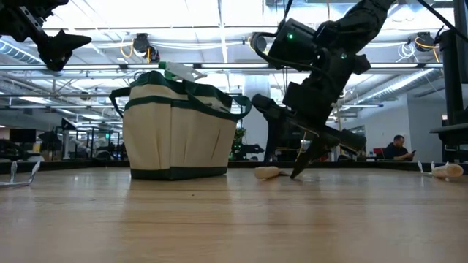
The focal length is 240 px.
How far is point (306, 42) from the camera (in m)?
0.357
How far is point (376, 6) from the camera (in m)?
0.366
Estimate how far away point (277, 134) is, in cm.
38.7
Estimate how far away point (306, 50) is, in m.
0.356
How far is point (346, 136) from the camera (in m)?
0.316
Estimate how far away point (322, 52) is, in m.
0.375
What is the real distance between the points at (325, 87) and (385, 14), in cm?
15.0
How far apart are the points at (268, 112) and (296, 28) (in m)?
0.142
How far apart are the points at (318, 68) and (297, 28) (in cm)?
7.5
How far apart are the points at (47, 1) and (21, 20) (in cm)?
7.6
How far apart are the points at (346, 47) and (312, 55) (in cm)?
5.8
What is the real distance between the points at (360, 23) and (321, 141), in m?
0.179
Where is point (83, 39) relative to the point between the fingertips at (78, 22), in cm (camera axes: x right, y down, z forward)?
-1.0, 1.6, 2.8
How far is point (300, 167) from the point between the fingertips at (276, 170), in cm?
3.8
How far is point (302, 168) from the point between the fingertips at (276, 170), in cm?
3.9
